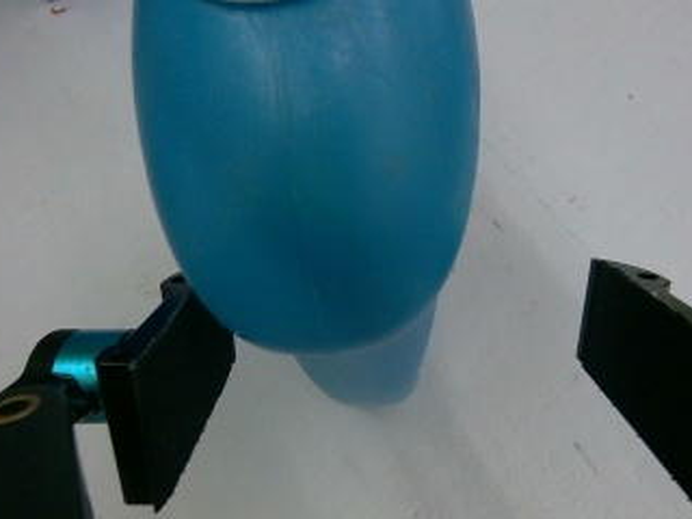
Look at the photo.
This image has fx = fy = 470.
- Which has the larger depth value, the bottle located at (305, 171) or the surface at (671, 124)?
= surface at (671, 124)
